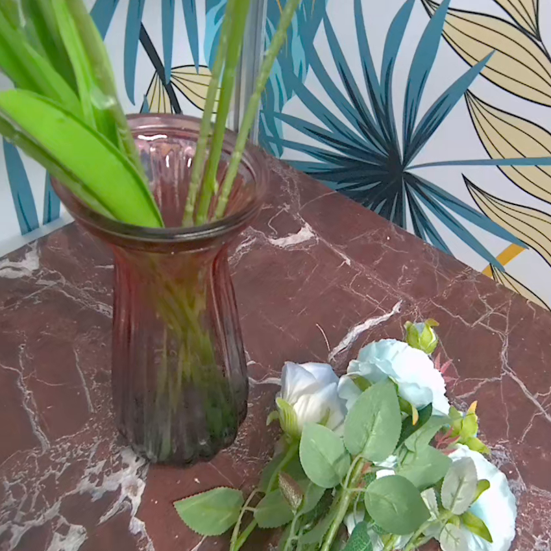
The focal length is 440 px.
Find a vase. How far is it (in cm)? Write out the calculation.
Pixel: (179, 355)
Endpoints: (137, 452), (163, 115)
Apparent span = √((163 - 137)² + (452 - 115)²) = 338 px
Physical span ≈ 21.3 cm
Distance = focal length · physical span / apparent span = 440 · 21.3 / 338 = 27.7 cm
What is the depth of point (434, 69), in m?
0.52
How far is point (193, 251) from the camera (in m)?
0.20
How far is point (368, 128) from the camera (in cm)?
60.2
